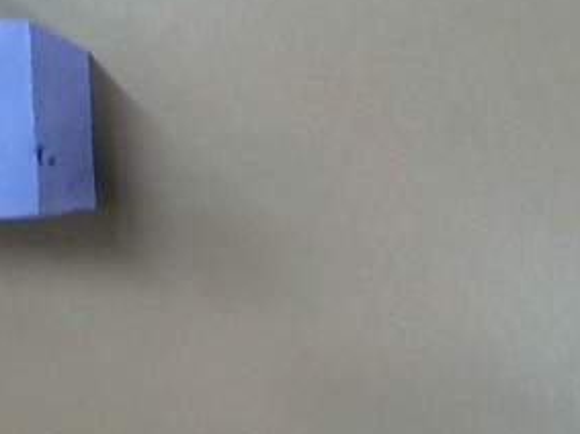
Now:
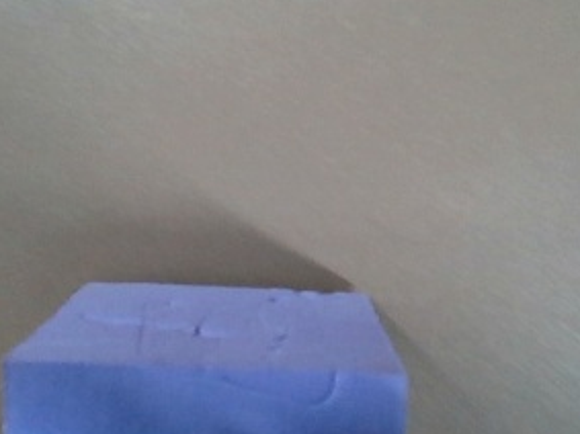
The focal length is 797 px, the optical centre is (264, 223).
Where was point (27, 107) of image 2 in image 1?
out of view
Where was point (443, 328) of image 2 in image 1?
[138, 86]
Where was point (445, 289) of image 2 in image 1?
[139, 62]
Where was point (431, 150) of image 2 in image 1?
out of view
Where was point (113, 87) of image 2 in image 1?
out of view
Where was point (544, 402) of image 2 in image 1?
[200, 135]
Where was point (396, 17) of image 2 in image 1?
out of view
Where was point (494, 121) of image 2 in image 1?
out of view
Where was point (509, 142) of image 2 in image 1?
out of view
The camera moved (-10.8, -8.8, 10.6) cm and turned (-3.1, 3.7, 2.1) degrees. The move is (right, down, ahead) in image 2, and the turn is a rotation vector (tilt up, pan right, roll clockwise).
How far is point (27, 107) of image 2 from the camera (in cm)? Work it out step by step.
Same point in image 1: out of view, so can't triangulate
Depth by eye ≈ 17.4 cm
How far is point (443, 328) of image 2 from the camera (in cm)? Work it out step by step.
Same point in image 1: (138, 86)
Lens distortion: small
With the camera's turn undone = (138, 86) rotated by (3.1, -3.7, -2.1) degrees = (77, 45)
Shift in x = 77 − 443 = -366 px
Pixels from centre = 77 − 264 = -187 px
Depth = (focal length × move right − pixels from centre × move ahead) / shift = (797 × (-10.8) − (-187) × 10.6) / (-366) = (-8607.6 − (-1982.2)) / (-366) = -6625.4 / (-366) = 18.1 cm
